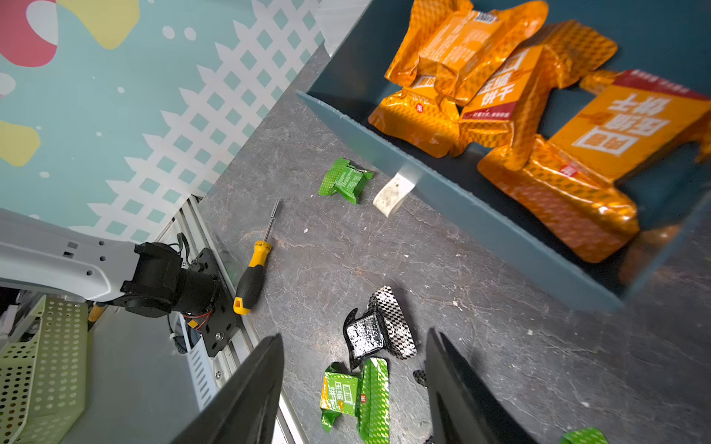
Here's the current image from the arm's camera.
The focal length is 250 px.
Depth of the spot at pixel column 540, row 348 from the viewer? Answer in metres.
=> about 0.216 m
Could you estimate how far the black cookie @ column 378, row 330 is from the camera? Answer in metres.
=> about 0.271 m
For this image, determine the depth of the spot at pixel column 259, row 239. Answer in metres.
=> about 0.451 m
quick q: the spot at pixel column 206, row 397 farther from cam than the spot at pixel column 400, row 363? (Y/N)
=> Y
